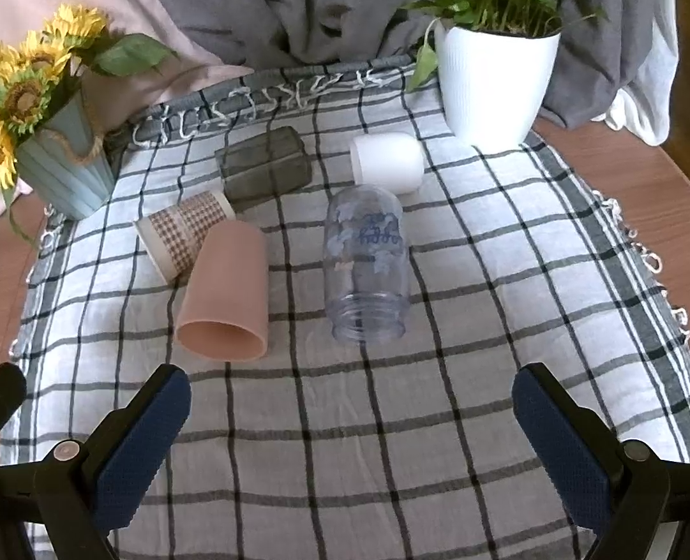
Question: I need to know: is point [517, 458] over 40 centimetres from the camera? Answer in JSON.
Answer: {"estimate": false}

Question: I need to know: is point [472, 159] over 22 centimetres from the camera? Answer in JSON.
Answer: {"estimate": true}

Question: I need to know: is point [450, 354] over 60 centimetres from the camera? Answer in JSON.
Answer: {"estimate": false}

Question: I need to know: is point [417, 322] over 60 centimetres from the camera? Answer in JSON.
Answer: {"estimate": false}

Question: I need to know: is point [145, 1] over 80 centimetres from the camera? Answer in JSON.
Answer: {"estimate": false}

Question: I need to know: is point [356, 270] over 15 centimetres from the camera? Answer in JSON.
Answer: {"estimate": true}

